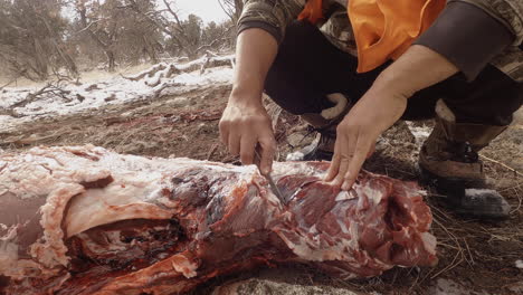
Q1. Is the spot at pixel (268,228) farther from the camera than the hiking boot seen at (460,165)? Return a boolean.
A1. False

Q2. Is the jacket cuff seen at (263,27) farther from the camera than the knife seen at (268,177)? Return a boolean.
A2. True

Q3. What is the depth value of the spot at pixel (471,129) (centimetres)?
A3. About 74.7 cm

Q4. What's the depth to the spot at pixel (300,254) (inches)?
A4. About 22.7 in

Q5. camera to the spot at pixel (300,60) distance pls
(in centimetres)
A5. About 85.6 cm

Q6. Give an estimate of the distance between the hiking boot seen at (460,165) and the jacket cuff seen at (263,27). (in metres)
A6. About 0.486 m

